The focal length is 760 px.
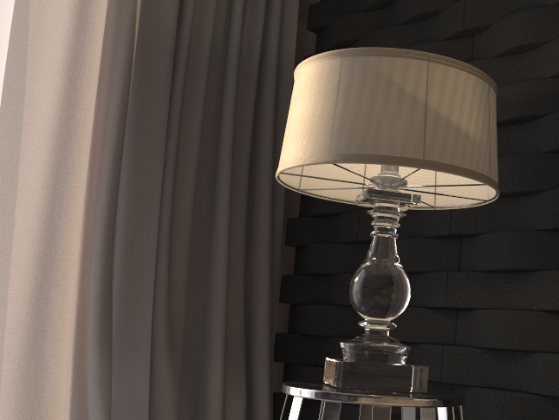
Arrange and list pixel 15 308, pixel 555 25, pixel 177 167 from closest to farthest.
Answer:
pixel 555 25
pixel 15 308
pixel 177 167

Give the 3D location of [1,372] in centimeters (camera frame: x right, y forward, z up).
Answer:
(-72, 218, -43)

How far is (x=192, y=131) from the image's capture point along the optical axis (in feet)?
8.46

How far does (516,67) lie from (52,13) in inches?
51.6

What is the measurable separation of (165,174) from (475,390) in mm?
1169

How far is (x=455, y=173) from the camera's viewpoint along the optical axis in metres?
1.37

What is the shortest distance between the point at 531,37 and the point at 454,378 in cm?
92

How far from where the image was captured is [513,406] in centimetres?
178

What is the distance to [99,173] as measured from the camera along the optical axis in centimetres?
232

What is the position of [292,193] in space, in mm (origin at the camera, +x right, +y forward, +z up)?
(51, 2884, 63)

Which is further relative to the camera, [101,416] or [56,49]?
[56,49]

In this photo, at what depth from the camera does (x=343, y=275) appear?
2.42 m

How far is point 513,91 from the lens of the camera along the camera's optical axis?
1.94 metres

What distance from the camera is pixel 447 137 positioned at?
138 cm

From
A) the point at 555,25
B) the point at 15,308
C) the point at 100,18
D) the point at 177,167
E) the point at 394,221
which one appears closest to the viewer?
the point at 394,221

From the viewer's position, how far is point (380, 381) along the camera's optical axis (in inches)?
56.5

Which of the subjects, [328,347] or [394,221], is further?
[328,347]

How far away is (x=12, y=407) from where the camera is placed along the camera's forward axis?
2186mm

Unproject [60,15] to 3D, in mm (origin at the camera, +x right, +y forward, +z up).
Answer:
(-614, 2337, 557)

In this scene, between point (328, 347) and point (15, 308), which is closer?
point (15, 308)

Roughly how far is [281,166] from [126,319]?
1.01m

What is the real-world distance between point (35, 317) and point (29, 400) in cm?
22

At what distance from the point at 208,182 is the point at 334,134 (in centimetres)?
129
